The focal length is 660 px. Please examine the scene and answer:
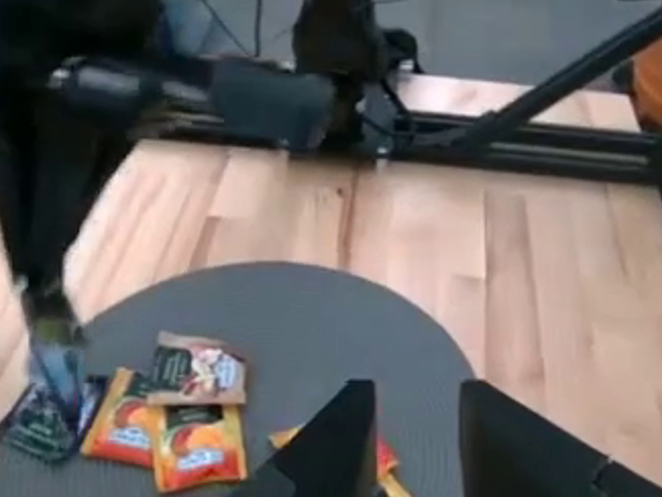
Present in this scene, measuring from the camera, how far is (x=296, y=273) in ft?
2.007

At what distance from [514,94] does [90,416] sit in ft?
2.023

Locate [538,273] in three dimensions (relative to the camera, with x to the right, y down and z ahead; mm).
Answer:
(198, 25, 620)

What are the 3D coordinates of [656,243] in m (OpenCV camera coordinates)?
(0.330, -0.005, 0.653)

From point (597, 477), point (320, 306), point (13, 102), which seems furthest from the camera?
point (320, 306)

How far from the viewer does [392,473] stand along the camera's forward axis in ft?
1.540

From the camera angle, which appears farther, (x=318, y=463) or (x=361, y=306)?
(x=361, y=306)

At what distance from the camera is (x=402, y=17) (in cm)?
277.0

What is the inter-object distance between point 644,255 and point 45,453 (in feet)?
1.844

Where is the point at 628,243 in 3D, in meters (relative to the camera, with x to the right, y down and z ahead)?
(0.300, -0.005, 0.652)

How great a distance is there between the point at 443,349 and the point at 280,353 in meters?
0.137

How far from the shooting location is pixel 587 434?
496 mm

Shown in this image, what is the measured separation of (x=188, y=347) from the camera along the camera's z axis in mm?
539

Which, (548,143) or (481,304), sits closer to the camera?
(481,304)

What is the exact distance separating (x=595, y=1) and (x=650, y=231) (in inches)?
103.51

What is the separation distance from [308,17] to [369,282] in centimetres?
24.8

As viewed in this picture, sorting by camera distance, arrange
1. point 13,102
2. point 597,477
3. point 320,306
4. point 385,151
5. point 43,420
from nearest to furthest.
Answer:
point 597,477, point 13,102, point 43,420, point 320,306, point 385,151

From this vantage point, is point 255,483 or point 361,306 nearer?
point 255,483

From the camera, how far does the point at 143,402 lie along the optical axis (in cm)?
50.7

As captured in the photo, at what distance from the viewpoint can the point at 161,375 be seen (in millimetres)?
518

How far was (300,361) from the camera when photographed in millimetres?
541

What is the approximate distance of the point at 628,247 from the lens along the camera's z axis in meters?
0.650

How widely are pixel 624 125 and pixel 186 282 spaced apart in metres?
0.547
